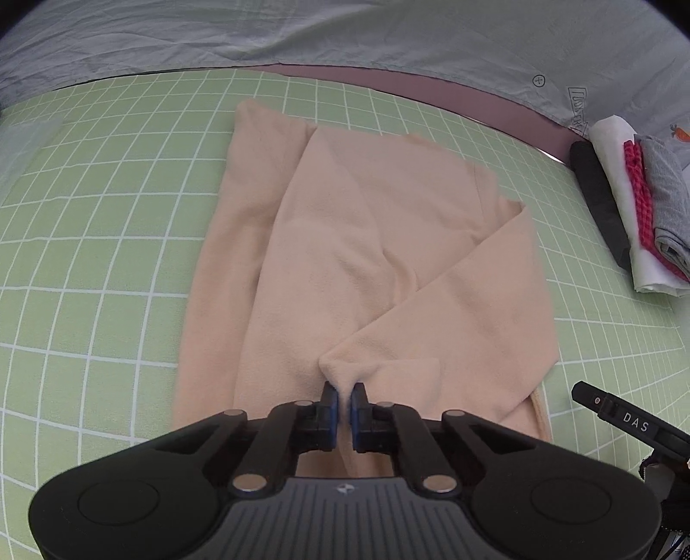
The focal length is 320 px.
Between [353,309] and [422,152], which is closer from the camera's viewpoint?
[353,309]

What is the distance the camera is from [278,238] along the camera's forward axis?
0.19 meters

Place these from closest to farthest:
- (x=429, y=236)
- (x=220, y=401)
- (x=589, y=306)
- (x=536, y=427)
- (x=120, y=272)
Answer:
(x=220, y=401) < (x=120, y=272) < (x=536, y=427) < (x=429, y=236) < (x=589, y=306)

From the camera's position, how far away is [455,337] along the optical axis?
8.11 inches

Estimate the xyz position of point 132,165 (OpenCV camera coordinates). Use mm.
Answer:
(-193, -136, 224)

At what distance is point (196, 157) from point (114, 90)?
9.77 inches

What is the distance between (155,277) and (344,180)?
0.509ft

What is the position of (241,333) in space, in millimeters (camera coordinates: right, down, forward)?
(-58, 11, 177)

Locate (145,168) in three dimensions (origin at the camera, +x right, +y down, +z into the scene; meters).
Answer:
(-0.177, -0.130, 0.226)

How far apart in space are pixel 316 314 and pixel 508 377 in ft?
0.46

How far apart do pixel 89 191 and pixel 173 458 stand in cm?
26.8

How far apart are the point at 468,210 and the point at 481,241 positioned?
0.135ft

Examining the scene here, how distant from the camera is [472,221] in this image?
0.28 m

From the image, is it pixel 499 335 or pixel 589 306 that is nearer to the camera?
pixel 499 335

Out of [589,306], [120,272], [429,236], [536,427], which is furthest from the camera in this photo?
[589,306]

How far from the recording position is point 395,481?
62 mm

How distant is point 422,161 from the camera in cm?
31.3

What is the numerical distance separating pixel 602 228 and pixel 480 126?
0.28 metres

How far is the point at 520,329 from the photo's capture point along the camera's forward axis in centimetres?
22.1

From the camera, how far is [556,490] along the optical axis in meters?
0.05

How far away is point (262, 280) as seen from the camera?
178mm

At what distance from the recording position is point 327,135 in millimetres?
298

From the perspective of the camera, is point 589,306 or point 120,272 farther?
point 589,306
